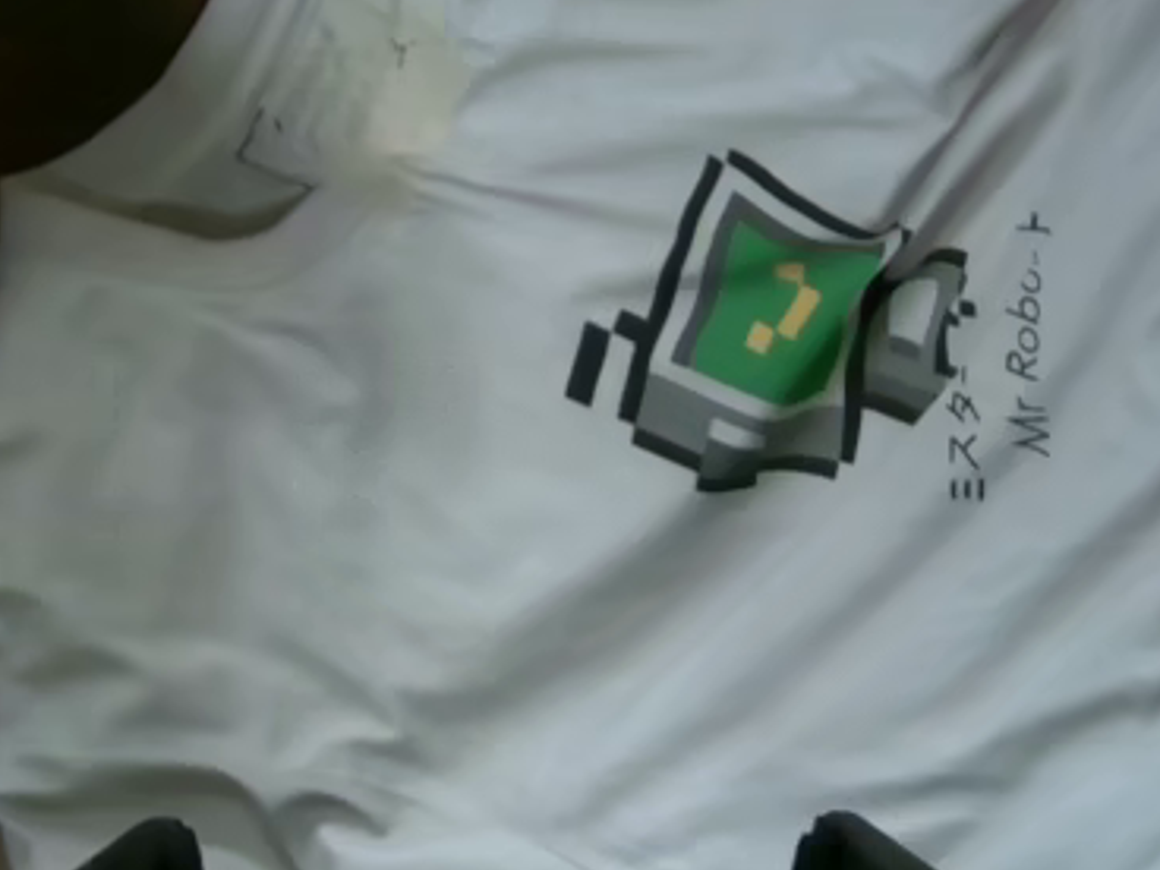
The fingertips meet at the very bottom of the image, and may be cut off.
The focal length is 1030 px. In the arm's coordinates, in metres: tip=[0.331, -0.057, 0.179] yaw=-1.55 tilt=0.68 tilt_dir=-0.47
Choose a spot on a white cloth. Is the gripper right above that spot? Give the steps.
White cloth: at (379, 625)
Where the gripper would land: (239, 718)
Error right in the picture ≈ 0.038 m
Error up in the picture ≈ 0.025 m
Picture right, in the arm's axes = (cos(yaw), sin(yaw)) = (cos(-1.55), sin(-1.55)) = (0.021, -1.000)
Picture up, in the arm's axes = (-sin(yaw), cos(yaw)) = (1.000, 0.021)
Move = error right × picture right + error up × picture up = 0.038 × (0.021, -1.000) + 0.025 × (1.000, 0.021) = (0.026, -0.037) m
Goal = tip + move = (0.331, -0.057) + (0.026, -0.037) = (0.357, -0.094) m
Length of the move = √(0.026² + (-0.037)²) = 0.045 m
Lined up (within 0.02 m)? 0.045 ≥ 0.02, so no
